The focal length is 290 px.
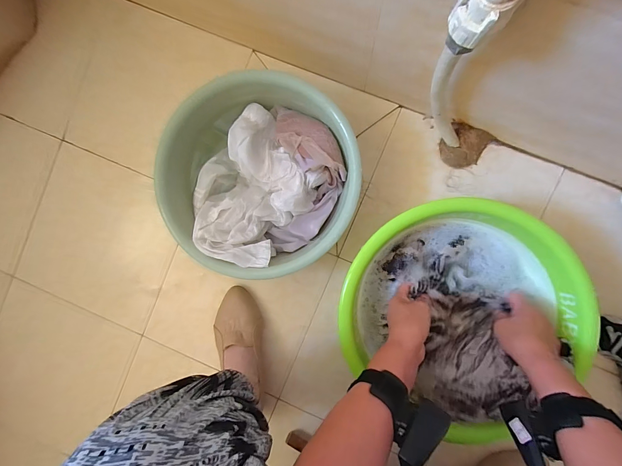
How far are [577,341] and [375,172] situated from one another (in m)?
0.390

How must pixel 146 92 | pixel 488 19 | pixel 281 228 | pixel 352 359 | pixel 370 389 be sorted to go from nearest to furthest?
pixel 488 19 < pixel 370 389 < pixel 352 359 < pixel 281 228 < pixel 146 92

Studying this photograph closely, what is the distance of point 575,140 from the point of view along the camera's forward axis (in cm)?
43.2

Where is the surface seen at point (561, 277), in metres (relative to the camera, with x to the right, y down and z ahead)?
(0.358, 0.063, 0.419)

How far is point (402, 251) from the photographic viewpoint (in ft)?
1.551

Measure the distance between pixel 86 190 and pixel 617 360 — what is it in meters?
1.015

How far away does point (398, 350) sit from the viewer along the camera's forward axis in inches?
14.54

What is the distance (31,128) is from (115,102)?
0.601 feet

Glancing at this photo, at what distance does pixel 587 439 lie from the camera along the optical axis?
0.900ft

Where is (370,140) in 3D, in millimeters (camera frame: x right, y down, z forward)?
(110, -171, 544)

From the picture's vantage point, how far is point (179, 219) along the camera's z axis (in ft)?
1.531

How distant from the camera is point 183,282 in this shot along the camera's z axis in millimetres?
582

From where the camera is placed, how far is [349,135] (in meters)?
0.434

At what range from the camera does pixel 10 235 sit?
606mm

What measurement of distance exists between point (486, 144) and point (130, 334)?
29.98 inches

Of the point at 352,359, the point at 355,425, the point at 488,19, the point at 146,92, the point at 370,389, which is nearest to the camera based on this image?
the point at 488,19

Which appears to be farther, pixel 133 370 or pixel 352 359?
pixel 133 370

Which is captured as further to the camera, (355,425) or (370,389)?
(370,389)

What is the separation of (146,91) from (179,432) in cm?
59.9

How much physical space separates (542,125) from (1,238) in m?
1.007

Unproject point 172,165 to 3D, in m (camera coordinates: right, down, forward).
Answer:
(-0.216, -0.105, 0.458)

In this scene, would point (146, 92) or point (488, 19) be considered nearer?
point (488, 19)

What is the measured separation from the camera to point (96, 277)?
0.600 metres
